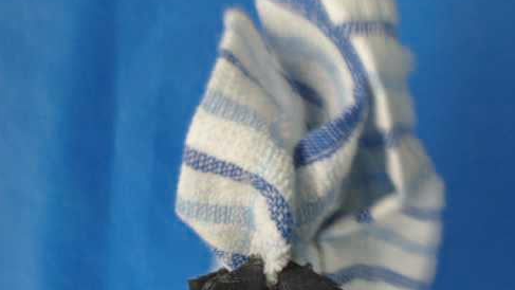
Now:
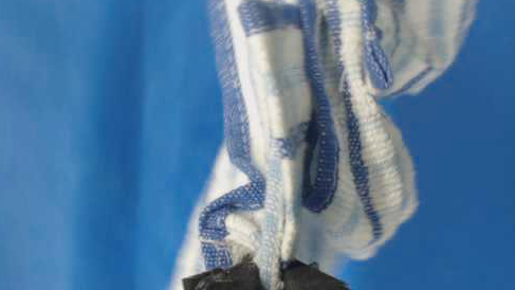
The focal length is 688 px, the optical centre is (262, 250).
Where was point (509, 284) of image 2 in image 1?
out of view
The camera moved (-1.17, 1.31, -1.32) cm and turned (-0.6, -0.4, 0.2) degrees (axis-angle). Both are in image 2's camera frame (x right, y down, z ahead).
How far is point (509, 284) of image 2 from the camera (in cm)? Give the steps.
Match in image 1: out of view, so can't triangulate
Depth by eye ≈ 31.7 cm
